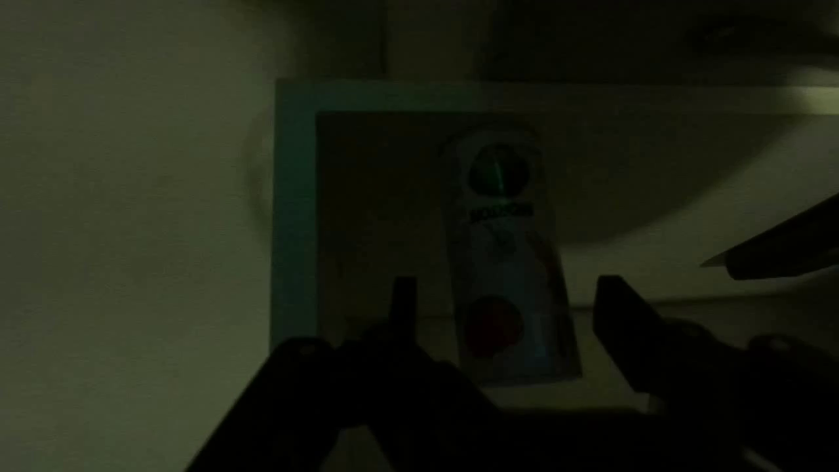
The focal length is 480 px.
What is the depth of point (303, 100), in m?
0.160
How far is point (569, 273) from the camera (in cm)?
40.3
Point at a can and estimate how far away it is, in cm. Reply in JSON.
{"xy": [516, 341], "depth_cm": 14.9}
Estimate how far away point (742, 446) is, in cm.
7.7
